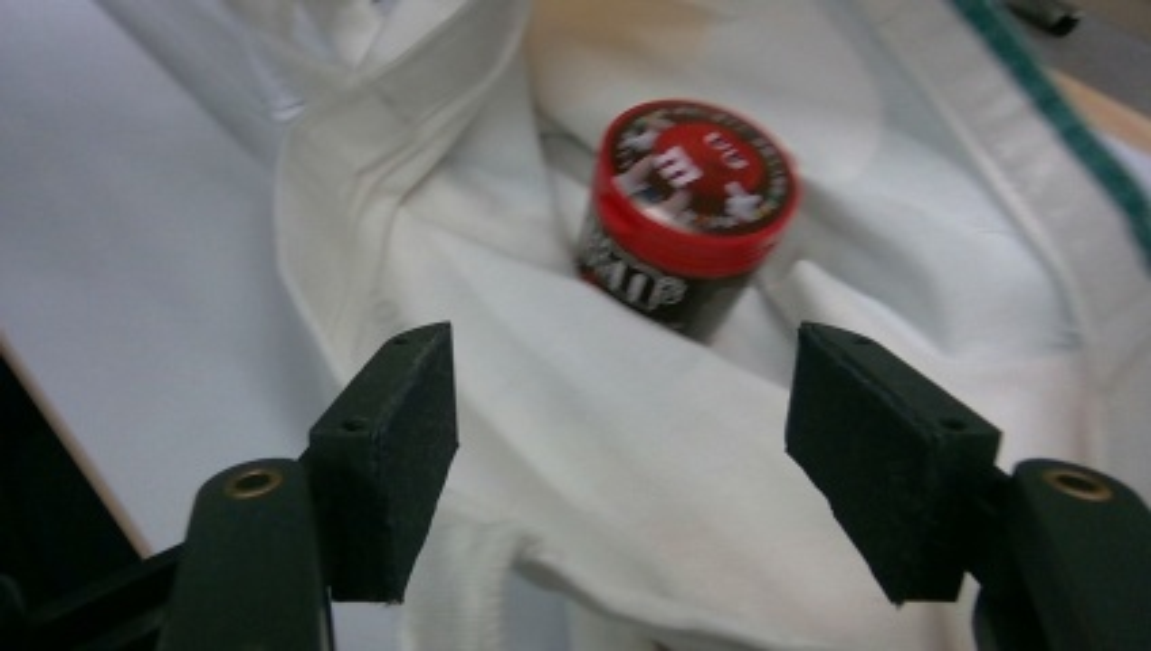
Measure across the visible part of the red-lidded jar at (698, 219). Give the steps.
Physical size ≈ 5.7 cm
Opposite edges: (597, 164), (764, 255)
Size in pixels = sqrt((764 - 597)^2 + (255 - 164)^2) = 190 px
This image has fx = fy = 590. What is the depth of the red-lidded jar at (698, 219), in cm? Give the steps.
Distance from the camera = focal length * physical size / size in pixels = 590 * 5.7 / 190 = 17.7 cm
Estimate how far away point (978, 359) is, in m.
0.196
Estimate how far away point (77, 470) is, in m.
0.185
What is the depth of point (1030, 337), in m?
0.198
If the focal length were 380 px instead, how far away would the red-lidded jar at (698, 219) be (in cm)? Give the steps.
Distance from the camera = focal length * physical size / size in pixels = 380 * 5.7 / 190 = 11.4 cm
